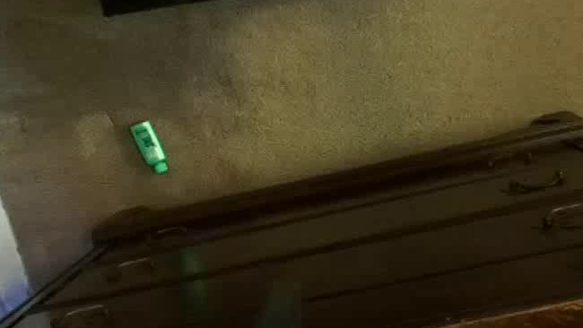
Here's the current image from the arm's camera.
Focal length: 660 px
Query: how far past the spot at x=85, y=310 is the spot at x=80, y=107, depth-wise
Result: It's 1.6ft farther away.
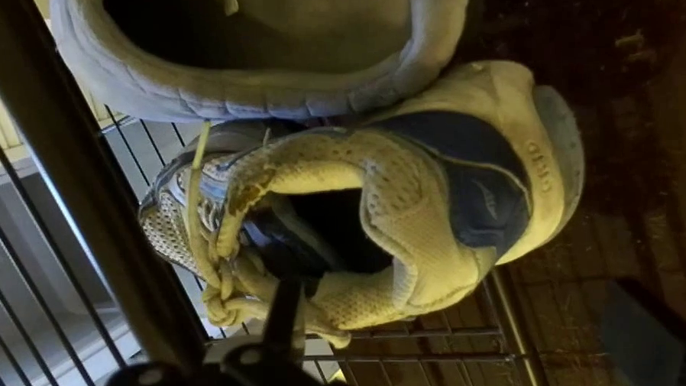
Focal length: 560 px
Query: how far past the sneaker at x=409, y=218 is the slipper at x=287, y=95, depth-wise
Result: It's 0.2ft farther away.
